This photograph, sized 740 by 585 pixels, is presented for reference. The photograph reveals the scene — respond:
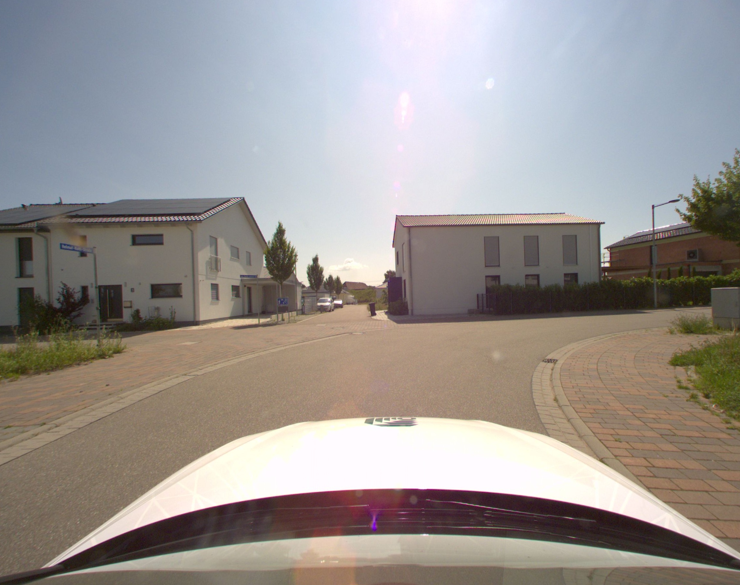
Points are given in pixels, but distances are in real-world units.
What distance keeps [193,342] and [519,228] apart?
20435 millimetres

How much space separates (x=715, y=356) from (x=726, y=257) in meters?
31.8

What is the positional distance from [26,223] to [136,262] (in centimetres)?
656

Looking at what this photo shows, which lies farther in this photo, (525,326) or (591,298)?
(591,298)

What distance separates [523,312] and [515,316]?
1850 millimetres

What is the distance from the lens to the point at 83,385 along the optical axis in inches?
226

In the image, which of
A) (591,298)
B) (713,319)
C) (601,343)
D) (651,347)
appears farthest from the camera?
(591,298)

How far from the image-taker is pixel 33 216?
2106 centimetres

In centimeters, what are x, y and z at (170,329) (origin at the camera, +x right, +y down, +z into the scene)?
(-1044, 195, 1714)

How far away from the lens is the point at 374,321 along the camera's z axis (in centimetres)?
1775

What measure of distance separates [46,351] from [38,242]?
55.1 feet

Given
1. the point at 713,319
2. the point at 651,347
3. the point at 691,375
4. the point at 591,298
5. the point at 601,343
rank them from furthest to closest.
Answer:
the point at 591,298 → the point at 713,319 → the point at 601,343 → the point at 651,347 → the point at 691,375

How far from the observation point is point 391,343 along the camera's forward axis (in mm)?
10236

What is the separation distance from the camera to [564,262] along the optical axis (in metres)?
21.6

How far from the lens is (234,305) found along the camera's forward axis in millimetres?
24002

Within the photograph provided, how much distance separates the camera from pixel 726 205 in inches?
403

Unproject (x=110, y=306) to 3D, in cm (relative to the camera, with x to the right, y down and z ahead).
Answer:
(-1523, 83, 1945)

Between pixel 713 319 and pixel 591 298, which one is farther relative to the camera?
pixel 591 298

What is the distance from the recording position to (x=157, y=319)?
18.3 metres

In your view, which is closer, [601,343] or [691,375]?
[691,375]

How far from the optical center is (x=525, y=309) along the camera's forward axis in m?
18.8

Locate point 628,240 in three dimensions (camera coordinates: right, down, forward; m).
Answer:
(29.87, -5.92, 34.85)

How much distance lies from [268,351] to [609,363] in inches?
333
